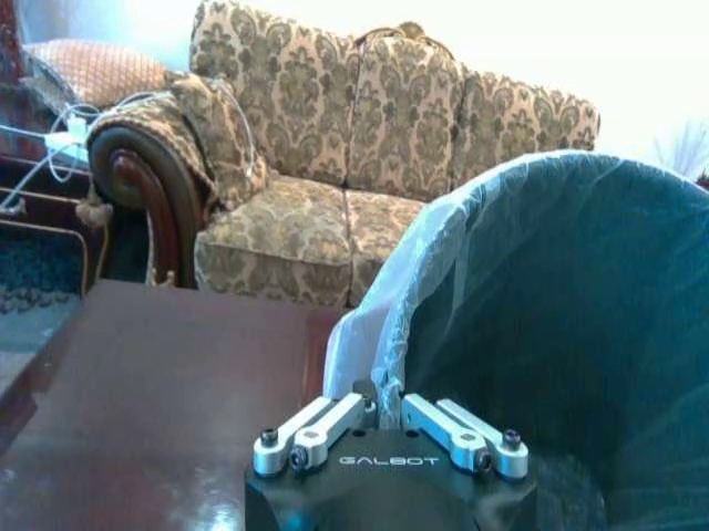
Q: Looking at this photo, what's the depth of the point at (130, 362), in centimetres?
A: 62.3 centimetres
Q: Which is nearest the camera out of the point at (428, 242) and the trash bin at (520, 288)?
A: the point at (428, 242)
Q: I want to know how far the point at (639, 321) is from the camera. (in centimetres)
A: 28.5 centimetres
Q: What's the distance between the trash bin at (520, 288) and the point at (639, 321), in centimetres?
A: 9.8 centimetres
